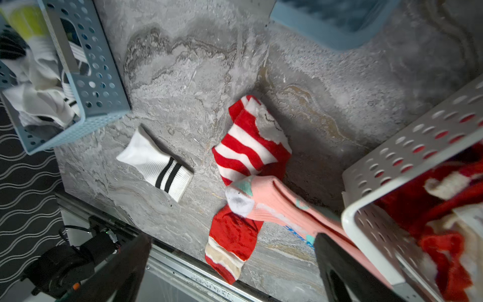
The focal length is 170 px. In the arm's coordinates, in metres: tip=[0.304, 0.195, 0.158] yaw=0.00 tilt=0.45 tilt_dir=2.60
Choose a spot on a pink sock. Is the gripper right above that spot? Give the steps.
Pink sock: at (260, 198)
Where the gripper would land: (264, 188)
Gap right in the image ≈ -0.005 m
Gap up in the image ≈ -0.014 m
Image right, in the arm's axes = (cos(yaw), sin(yaw)) = (cos(0.00), sin(0.00)) = (1.000, 0.000)
Image up, in the arm's axes = (-sin(yaw), cos(yaw)) = (0.000, 1.000)
Move = gap right · image right + gap up · image up = -0.005 · (1.000, 0.000) + (-0.014) · (0.000, 1.000) = (-0.005, -0.014) m
New position = tip + move = (0.304, 0.195) + (-0.005, -0.014) = (0.299, 0.181) m
Distance to move = √((-0.005)² + (-0.014)²) = 0.015 m
Lined up (within 0.02 m)? 0.015 < 0.02, so yes
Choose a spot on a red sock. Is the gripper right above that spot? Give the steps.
Red sock: at (253, 150)
Where the gripper would land: (264, 188)
Gap right in the image ≈ -0.023 m
Gap up in the image ≈ 0.023 m
Image right, in the arm's axes = (cos(yaw), sin(yaw)) = (cos(0.00), sin(0.00)) = (1.000, 0.000)
Image up, in the arm's axes = (-sin(yaw), cos(yaw)) = (0.000, 1.000)
Move = gap right · image right + gap up · image up = -0.023 · (1.000, 0.000) + 0.023 · (0.000, 1.000) = (-0.023, 0.023) m
New position = tip + move = (0.304, 0.195) + (-0.023, 0.023) = (0.281, 0.218) m
Distance to move = √((-0.023)² + 0.023²) = 0.033 m
Lined up (within 0.02 m)? 0.033 ≥ 0.02, so no
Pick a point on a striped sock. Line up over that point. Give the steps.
Striped sock: at (165, 173)
Where the gripper would land: (264, 188)
Gap right in the image ≈ -0.193 m
Gap up in the image ≈ -0.040 m (measured in the arm's xy plane; from this camera angle, the point appears above the landing spot)
Image right, in the arm's axes = (cos(yaw), sin(yaw)) = (cos(0.00), sin(0.00)) = (1.000, 0.000)
Image up, in the arm's axes = (-sin(yaw), cos(yaw)) = (0.000, 1.000)
Move = gap right · image right + gap up · image up = -0.193 · (1.000, 0.000) + (-0.040) · (0.000, 1.000) = (-0.193, -0.040) m
New position = tip + move = (0.304, 0.195) + (-0.193, -0.040) = (0.111, 0.155) m
Distance to move = √((-0.193)² + (-0.040)²) = 0.197 m
Lined up before moving (within 0.02 m)? 0.197 ≥ 0.02, so no
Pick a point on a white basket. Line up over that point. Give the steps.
White basket: at (403, 150)
Where the gripper would land: (264, 188)
Gap right in the image ≈ 0.105 m
Gap up in the image ≈ 0.039 m
Image right, in the arm's axes = (cos(yaw), sin(yaw)) = (cos(0.00), sin(0.00)) = (1.000, 0.000)
Image up, in the arm's axes = (-sin(yaw), cos(yaw)) = (0.000, 1.000)
Move = gap right · image right + gap up · image up = 0.105 · (1.000, 0.000) + 0.039 · (0.000, 1.000) = (0.105, 0.039) m
New position = tip + move = (0.304, 0.195) + (0.105, 0.039) = (0.409, 0.234) m
Distance to move = √(0.105² + 0.039²) = 0.112 m
Lined up before moving (within 0.02 m)? 0.112 ≥ 0.02, so no
